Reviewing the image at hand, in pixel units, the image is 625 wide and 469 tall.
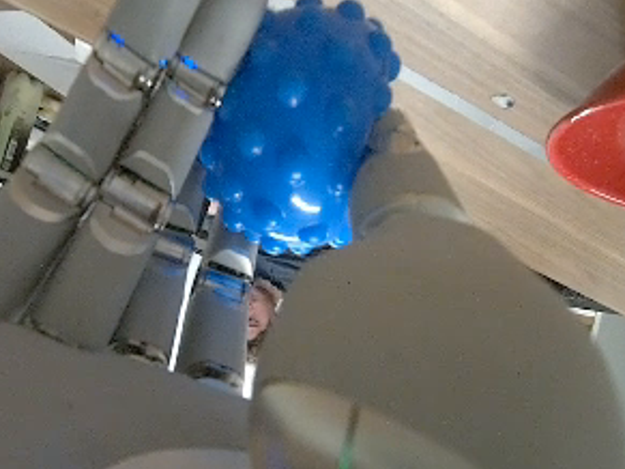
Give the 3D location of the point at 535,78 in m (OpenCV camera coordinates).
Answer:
(0.141, -0.094, 0.349)

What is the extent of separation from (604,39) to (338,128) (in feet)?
0.838

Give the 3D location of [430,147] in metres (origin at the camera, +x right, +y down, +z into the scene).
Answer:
(0.109, -0.078, 0.496)

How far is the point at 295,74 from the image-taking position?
109 millimetres

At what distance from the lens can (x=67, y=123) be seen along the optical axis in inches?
3.48

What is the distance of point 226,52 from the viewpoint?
0.344ft

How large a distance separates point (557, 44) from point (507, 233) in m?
0.399

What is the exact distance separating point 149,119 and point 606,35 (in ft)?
0.940

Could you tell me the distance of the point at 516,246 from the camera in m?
0.723

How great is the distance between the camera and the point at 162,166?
9.6 cm

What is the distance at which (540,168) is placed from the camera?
474 mm

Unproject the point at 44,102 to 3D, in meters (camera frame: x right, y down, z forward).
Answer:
(-0.591, -0.270, 0.957)

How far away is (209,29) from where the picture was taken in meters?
0.104

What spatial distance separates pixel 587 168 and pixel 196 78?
308mm

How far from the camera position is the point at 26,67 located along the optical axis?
849 mm

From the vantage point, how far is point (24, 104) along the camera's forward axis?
925 mm
